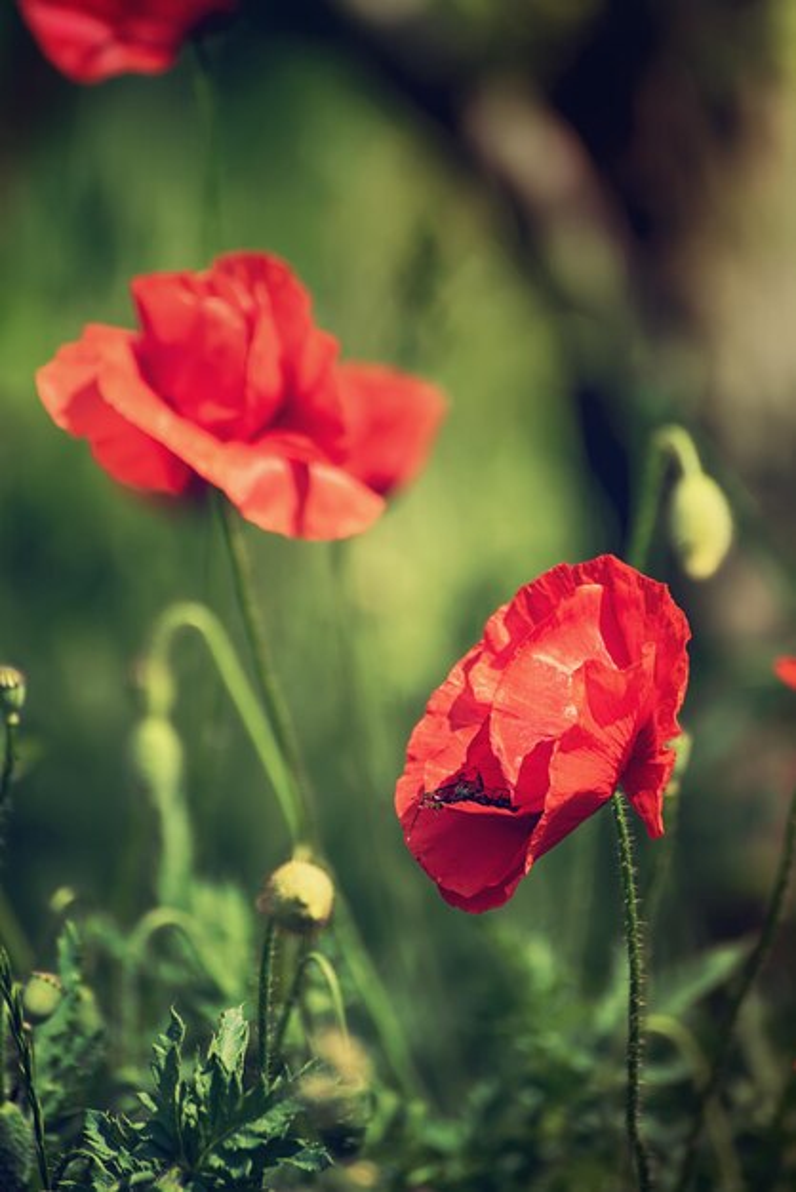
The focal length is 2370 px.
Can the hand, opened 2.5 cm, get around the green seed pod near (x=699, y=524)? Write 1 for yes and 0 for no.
1
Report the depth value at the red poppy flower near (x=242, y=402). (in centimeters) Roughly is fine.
Approx. 46 cm.
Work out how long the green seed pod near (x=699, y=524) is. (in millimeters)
Approx. 22 mm.
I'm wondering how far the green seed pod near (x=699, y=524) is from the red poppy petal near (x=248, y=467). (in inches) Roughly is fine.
Approx. 4 in.
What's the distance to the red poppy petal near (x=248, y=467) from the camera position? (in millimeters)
Approx. 444 mm.
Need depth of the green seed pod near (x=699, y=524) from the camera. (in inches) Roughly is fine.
Approx. 19 in.
